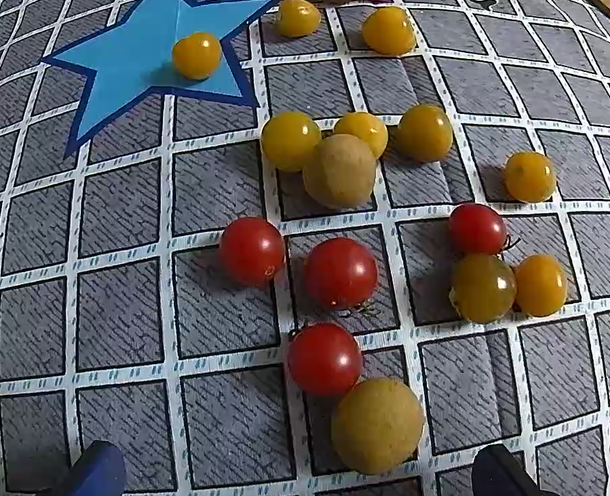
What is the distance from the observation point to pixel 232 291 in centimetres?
13.2

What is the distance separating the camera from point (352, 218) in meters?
0.140

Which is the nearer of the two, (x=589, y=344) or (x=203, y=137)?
(x=589, y=344)

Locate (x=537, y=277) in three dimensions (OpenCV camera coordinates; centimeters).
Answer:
(7.6, 0.7, 12.2)

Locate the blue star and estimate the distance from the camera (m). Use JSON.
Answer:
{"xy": [150, 58], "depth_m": 0.174}

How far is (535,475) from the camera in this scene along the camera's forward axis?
10.7cm

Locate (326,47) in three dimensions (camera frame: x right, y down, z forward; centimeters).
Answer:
(1.0, -9.0, 17.2)

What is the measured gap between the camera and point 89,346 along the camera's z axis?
126mm

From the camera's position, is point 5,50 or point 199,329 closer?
point 199,329

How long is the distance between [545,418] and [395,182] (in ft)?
0.316

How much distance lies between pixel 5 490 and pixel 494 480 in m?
0.164

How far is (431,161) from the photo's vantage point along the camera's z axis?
0.485ft

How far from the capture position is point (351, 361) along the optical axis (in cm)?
11.3

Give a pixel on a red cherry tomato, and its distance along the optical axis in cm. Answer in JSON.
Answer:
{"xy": [324, 357], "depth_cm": 11.1}

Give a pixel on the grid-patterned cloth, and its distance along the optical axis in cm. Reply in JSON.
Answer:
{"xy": [129, 336], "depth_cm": 12.7}

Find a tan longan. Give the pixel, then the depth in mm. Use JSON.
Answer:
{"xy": [376, 425], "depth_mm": 102}

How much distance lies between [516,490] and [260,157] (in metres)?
0.132

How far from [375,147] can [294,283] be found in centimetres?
5.5

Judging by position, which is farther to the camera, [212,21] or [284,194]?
[212,21]

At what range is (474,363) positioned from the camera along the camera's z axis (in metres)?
0.121

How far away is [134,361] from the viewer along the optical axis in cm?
12.4
